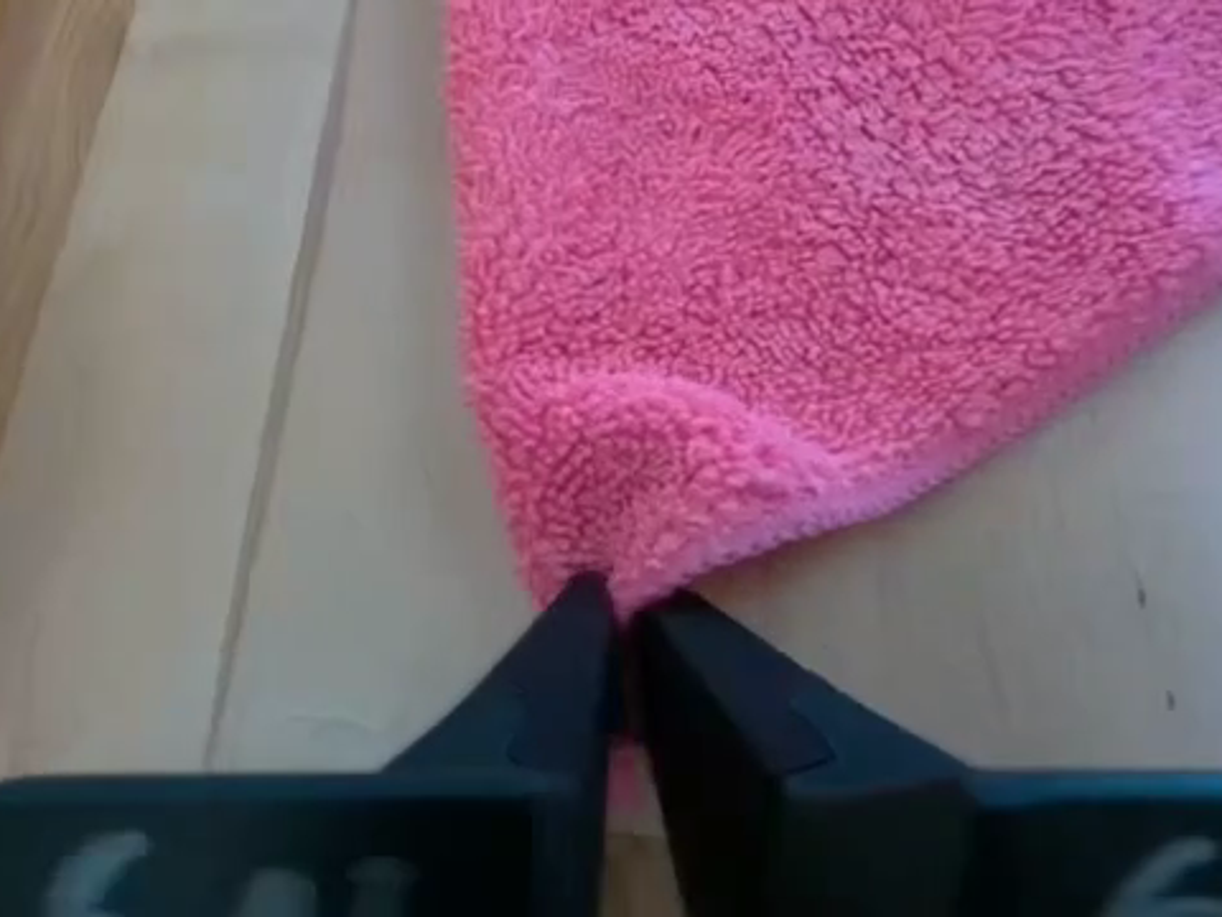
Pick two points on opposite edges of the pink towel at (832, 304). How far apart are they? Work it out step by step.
True size ~ 10.3 cm
Edge pixels: (467, 304), (1205, 304)
Apparent size = 1205 - 467 = 738 px
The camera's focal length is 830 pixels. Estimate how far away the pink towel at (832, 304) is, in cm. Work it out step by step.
Depth = focal length * true size / apparent size = 830 * 10.3 / 738 = 11.6 cm
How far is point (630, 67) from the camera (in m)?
0.13
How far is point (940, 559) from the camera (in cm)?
10.8
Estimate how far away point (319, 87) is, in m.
0.15
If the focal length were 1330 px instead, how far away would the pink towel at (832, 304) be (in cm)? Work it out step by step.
Depth = focal length * true size / apparent size = 1330 * 10.3 / 738 = 18.6 cm
